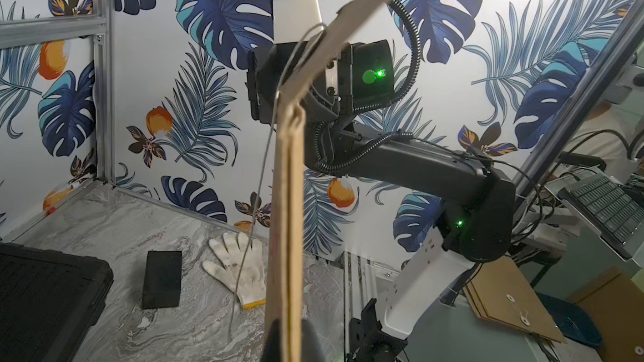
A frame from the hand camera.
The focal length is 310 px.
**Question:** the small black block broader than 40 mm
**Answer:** yep

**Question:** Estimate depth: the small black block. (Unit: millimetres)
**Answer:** About 592 mm from the camera.

